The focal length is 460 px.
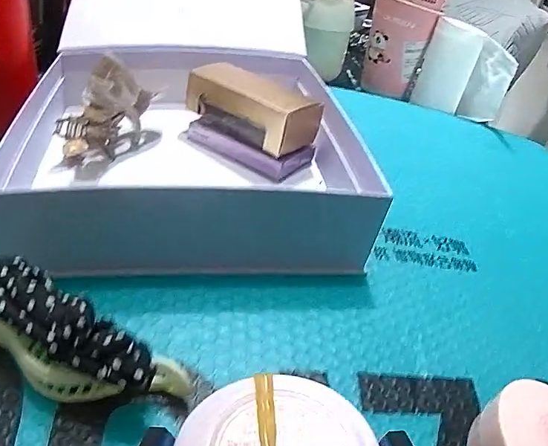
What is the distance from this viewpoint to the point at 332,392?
0.385ft

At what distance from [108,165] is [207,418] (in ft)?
0.833

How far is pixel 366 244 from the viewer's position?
0.262 meters

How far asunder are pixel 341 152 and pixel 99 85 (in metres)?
0.169

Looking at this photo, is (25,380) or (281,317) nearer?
(25,380)

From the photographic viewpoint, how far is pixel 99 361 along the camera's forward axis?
6.24 inches

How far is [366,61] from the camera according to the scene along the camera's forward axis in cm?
54.5

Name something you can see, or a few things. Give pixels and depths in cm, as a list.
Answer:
- open lilac gift box (185,218): 22.8 cm
- gold rectangular box (255,108): 31.7 cm
- bronze-coloured hair clip (102,122): 31.2 cm
- teal mat (460,323): 25.7 cm
- black-and-white dotted bow (67,329): 15.9 cm

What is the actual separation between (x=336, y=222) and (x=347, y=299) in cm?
4.6

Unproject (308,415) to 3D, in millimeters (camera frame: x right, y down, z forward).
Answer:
(9, 50, 112)

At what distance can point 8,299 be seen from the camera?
169 mm

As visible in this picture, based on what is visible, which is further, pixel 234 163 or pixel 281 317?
pixel 234 163

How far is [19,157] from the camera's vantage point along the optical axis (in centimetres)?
26.1

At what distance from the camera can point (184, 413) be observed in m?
0.184

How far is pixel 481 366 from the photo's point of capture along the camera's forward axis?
234 millimetres

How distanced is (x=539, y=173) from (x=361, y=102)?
0.217 metres

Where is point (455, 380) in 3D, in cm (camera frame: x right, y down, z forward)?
(10.0, 8.2, 22.2)

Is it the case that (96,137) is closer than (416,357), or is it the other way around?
(416,357)
